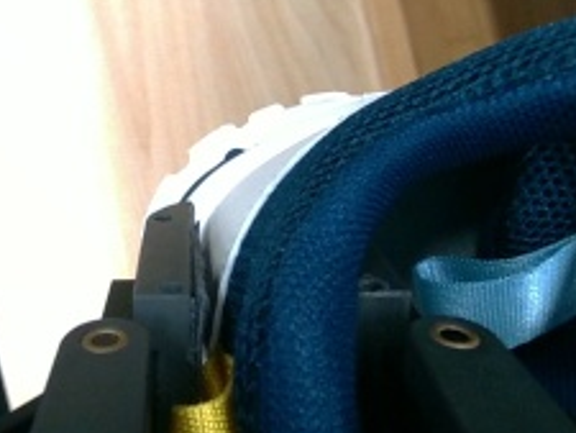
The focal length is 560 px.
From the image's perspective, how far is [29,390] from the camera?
1.090ft

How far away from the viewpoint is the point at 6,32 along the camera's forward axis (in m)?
0.321

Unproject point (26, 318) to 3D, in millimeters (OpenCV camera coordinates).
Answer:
(-164, 65, 331)

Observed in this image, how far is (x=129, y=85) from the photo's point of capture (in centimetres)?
33.9

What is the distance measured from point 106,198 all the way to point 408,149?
0.291 m

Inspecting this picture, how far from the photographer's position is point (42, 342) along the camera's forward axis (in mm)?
333

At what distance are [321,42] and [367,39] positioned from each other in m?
0.030

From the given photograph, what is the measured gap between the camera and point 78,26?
0.330 metres

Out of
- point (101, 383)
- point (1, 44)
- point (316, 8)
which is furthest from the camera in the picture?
point (316, 8)

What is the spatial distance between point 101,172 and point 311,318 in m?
0.294

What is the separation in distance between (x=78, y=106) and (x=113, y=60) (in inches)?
1.45

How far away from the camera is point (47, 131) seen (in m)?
0.329

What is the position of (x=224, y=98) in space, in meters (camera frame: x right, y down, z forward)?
(-0.041, -0.075, 0.352)

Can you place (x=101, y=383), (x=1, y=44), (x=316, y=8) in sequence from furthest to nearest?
(x=316, y=8) > (x=1, y=44) > (x=101, y=383)

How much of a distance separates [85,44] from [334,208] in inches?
12.08

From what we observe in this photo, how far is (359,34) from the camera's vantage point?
368 mm

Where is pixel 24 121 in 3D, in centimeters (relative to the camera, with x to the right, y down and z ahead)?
(-16.4, -5.9, 32.6)

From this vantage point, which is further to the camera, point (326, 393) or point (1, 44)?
point (1, 44)

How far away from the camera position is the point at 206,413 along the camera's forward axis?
0.074 meters

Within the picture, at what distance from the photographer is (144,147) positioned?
0.342 meters

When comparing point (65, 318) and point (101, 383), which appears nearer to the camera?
point (101, 383)

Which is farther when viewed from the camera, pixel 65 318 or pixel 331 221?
pixel 65 318

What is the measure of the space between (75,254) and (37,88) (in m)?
0.107
